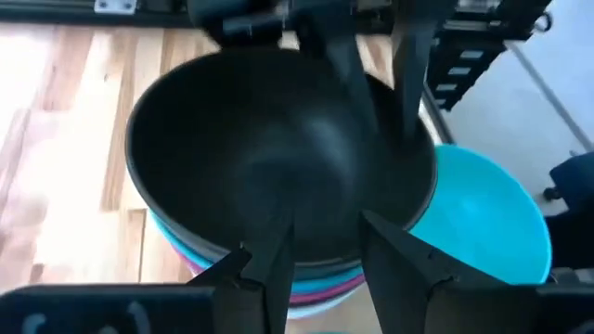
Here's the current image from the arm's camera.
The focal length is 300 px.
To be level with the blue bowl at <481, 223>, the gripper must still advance seventeen centimetres.
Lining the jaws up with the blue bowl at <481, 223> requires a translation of eighteen centimetres right and ten centimetres down.
